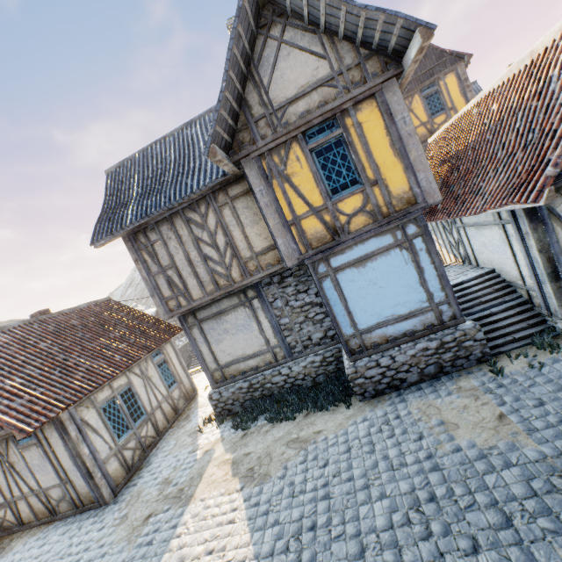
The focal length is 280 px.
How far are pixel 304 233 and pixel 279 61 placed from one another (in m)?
4.06

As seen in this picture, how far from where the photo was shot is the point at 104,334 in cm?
1148

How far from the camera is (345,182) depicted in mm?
6922

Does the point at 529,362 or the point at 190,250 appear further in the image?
the point at 190,250

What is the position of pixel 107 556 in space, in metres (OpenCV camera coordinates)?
(-3.75, 5.96, 6.08)

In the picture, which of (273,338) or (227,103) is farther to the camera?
(273,338)

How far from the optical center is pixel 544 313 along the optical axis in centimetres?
681

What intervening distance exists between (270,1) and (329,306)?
7240 mm

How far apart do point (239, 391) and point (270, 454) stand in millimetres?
2951

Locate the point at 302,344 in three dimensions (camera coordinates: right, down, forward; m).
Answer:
(0.71, 2.10, 9.27)

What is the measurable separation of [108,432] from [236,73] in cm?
1052

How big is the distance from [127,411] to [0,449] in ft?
10.7

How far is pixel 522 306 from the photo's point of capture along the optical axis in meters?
7.31

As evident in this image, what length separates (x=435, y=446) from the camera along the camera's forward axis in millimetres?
5191

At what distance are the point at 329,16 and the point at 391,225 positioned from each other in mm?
4629

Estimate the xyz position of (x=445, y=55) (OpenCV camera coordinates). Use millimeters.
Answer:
(9329, -12762, 15922)

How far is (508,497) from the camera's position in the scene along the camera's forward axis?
3.93 metres

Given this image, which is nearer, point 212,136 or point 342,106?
point 212,136

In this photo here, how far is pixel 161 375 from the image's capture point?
11.6 metres

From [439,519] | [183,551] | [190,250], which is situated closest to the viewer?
[439,519]

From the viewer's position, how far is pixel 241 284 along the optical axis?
28.1ft

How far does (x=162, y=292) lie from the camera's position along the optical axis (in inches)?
356

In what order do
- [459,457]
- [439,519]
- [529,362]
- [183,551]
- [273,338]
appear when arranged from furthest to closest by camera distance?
[273,338], [529,362], [183,551], [459,457], [439,519]
